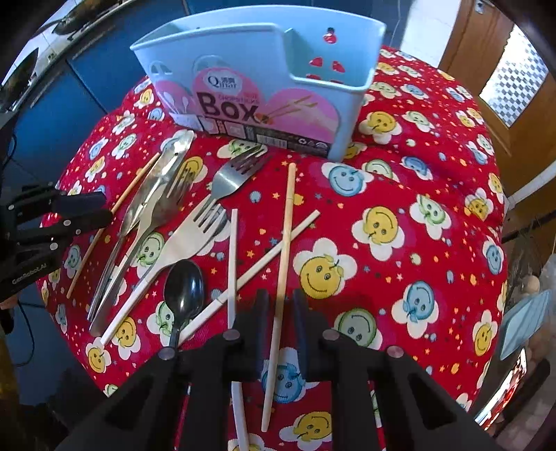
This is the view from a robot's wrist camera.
**Question:** How far does the spot at (452, 250) lie from the point of view of this shot? Write numbers in words.
**Answer:** five inches

**Question:** Does the spot at (389, 324) lie farther from the camera than the spot at (406, 118)?
**Answer:** no

**Question:** what is distance of the spot at (295, 236) to the camera
Write numbers in words.
**Answer:** five inches

**Question:** The spot at (352, 277) — depth? Write numbers in words.
**Answer:** five inches

**Question:** Tell which is farther away: the spot at (428, 145) or the spot at (287, 395).
**Answer:** the spot at (428, 145)

